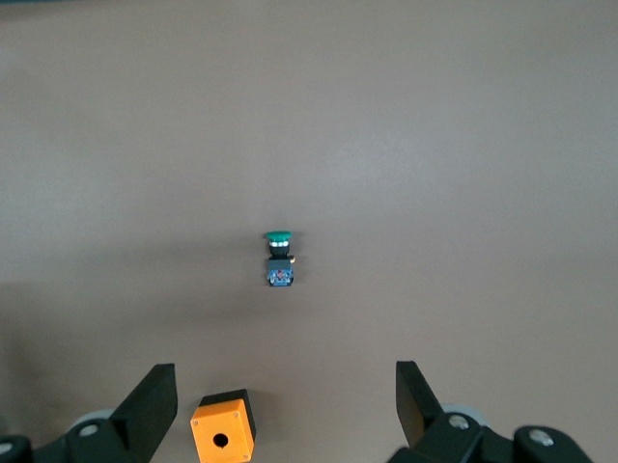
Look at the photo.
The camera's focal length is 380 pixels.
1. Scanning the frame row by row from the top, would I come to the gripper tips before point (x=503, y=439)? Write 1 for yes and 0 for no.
1
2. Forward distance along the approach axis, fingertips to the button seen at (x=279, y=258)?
377 millimeters
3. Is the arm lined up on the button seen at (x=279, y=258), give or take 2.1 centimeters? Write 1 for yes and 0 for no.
0
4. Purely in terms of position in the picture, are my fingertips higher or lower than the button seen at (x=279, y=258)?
lower
